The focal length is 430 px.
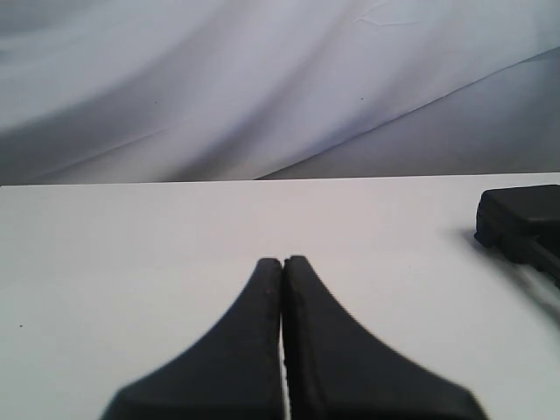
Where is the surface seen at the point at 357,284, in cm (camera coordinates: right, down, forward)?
(8.3, 9.9, 45.5)

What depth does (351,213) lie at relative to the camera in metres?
0.596

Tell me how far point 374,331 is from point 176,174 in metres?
0.653

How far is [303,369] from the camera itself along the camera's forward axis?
6.8cm

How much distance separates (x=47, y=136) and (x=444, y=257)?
31.63 inches

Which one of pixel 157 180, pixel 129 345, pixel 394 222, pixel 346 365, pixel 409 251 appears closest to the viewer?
pixel 346 365

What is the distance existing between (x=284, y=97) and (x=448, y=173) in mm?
404

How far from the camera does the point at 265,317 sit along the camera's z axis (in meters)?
0.083

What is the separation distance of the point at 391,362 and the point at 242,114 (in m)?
0.852

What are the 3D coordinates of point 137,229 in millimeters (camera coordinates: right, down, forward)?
(-186, 52, 572)

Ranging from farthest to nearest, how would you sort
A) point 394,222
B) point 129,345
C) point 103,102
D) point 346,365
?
point 103,102 → point 394,222 → point 129,345 → point 346,365

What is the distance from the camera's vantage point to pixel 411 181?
68.6cm

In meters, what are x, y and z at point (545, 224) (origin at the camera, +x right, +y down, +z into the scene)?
(0.279, 0.035, 0.455)

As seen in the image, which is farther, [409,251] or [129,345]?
[409,251]

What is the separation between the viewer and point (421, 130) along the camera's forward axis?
920 mm

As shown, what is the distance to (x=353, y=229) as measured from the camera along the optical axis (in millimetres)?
555

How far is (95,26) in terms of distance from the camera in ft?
2.704

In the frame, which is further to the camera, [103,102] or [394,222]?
[103,102]

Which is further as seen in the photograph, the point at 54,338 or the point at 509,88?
the point at 509,88

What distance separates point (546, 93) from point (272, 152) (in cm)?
57.4

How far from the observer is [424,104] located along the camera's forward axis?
35.28 inches

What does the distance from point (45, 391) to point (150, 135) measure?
2.073 ft

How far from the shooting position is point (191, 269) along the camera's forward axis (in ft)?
1.599
